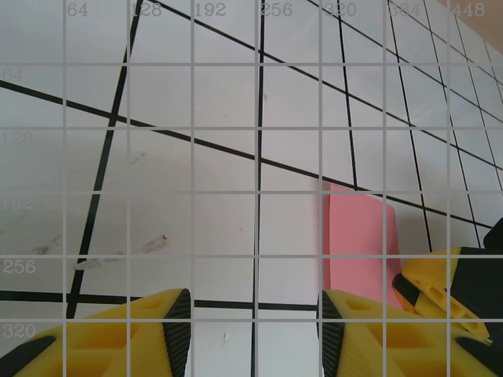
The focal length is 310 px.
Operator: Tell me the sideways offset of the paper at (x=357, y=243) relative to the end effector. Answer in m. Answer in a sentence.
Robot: It comes to 0.084 m right.
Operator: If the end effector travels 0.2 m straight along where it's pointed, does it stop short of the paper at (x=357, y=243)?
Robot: No
